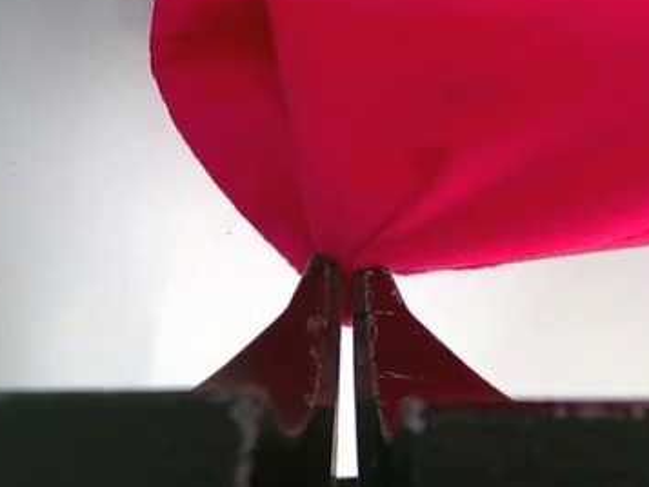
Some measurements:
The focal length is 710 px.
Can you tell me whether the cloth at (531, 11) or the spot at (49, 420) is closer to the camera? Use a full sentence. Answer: Between the cloth at (531, 11) and the spot at (49, 420), the one that comes first in depth is the spot at (49, 420).
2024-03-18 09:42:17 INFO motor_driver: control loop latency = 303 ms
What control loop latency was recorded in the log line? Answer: 303 ms
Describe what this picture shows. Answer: A two-fingered gripper is pinching the corner of a bright red piece of fabric above a plain white surface.
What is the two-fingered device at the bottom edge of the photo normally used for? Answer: Gripping and holding objects
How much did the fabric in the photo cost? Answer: The photo doesn't show its price, so I can't tell.
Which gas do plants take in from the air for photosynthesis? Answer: Carbon dioxide
